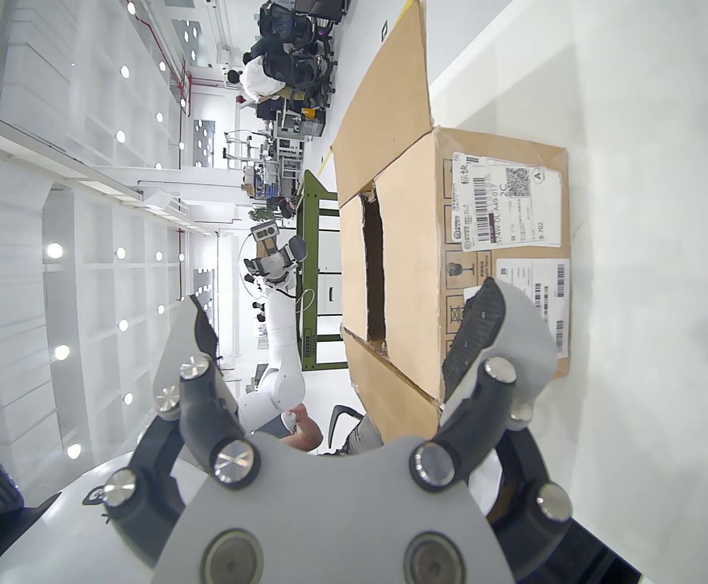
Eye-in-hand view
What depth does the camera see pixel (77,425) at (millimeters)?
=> 3998mm
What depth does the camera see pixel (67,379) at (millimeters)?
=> 3961mm
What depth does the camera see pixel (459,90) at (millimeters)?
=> 394mm
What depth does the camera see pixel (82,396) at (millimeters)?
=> 4046mm
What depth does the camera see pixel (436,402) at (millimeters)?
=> 228mm
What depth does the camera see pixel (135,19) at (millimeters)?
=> 4339mm
